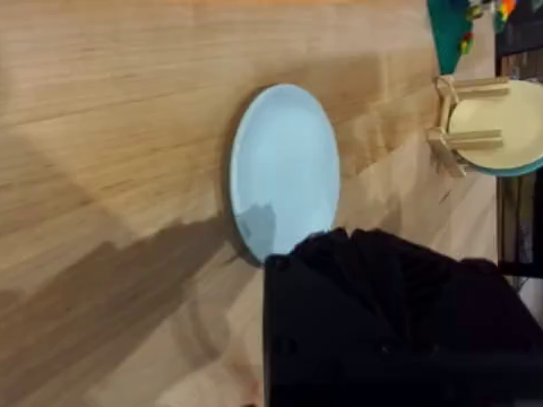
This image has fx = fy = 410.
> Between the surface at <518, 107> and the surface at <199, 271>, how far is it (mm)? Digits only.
453
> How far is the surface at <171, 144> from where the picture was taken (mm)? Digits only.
191
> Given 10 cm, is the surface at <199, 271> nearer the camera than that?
no
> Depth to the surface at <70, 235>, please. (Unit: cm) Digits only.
15.4
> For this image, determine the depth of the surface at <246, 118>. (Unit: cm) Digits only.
21.9
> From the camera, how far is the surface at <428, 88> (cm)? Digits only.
48.2
